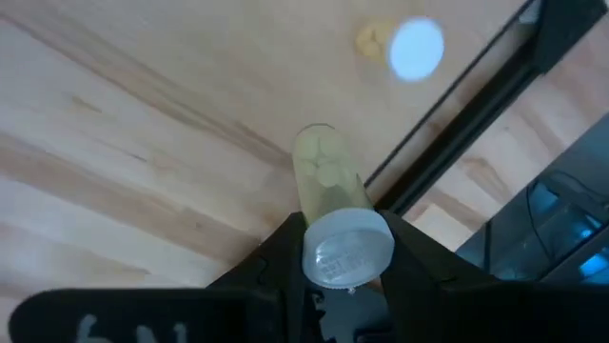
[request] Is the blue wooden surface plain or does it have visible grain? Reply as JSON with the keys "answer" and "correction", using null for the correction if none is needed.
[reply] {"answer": "it has visible grain", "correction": "the wooden surface is light brown, not blue"}
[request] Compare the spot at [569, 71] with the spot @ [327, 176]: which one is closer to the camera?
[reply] spot @ [327, 176]
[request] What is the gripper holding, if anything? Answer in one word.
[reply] Bottle
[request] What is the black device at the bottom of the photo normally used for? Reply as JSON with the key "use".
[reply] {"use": "gripping and picking up objects"}
